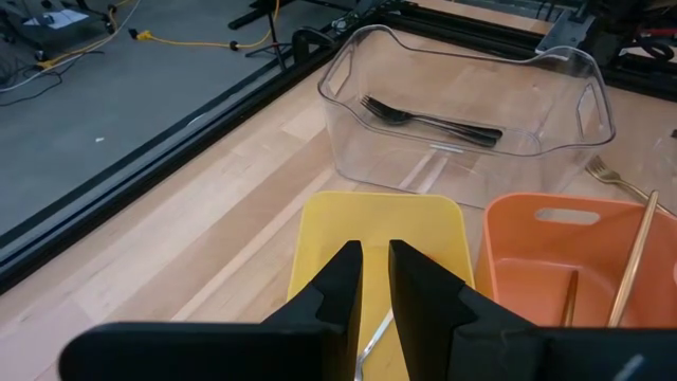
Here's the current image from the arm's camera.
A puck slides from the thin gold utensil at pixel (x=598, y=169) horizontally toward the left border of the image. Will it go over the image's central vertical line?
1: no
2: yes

2

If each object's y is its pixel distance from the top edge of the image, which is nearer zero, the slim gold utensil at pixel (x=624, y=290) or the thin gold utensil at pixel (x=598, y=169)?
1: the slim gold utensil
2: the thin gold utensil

2

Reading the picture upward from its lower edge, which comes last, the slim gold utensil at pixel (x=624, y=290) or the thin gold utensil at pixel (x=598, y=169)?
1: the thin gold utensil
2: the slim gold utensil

1

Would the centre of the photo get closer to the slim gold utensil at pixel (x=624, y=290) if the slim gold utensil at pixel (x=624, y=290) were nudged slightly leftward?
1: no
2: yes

2

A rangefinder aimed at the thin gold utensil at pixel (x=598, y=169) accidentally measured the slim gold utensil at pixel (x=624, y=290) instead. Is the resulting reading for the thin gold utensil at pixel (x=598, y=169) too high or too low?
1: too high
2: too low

2

